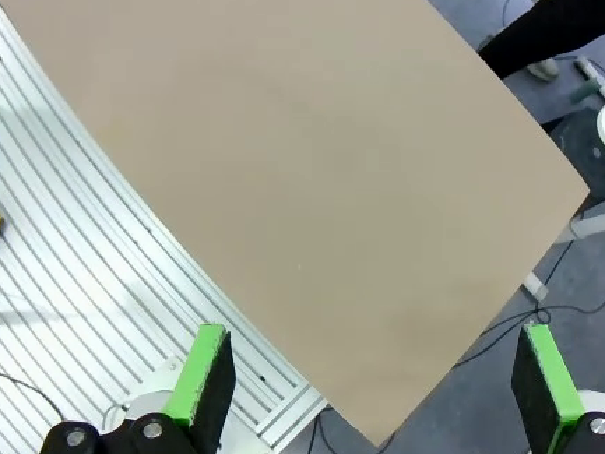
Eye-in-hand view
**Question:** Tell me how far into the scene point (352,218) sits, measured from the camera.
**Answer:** About 29.3 inches.

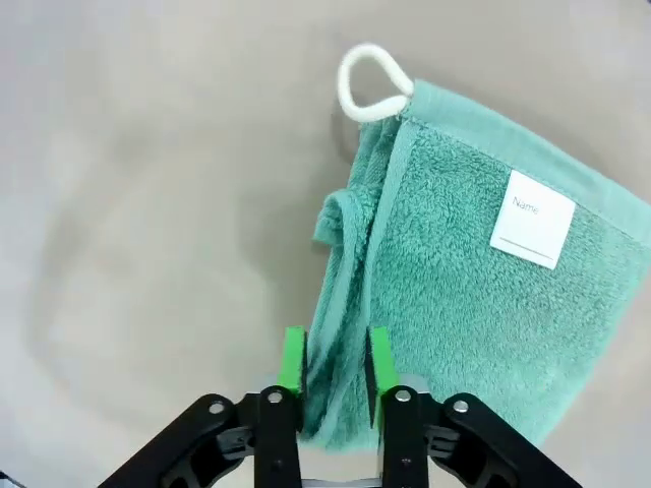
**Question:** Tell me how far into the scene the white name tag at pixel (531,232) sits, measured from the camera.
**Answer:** About 5.1 inches.

